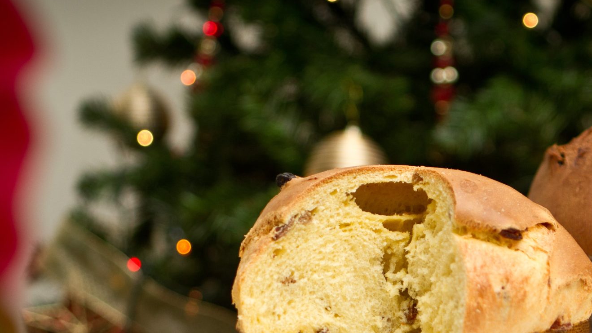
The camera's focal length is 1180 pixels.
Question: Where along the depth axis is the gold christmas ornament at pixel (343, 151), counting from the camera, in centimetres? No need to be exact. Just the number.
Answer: 94

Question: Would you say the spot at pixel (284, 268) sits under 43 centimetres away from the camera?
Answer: no

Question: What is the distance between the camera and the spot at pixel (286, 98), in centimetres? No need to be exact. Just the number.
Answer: 106

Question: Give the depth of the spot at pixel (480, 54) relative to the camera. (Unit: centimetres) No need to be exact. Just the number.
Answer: 107

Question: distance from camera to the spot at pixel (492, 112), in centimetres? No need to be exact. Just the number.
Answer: 96

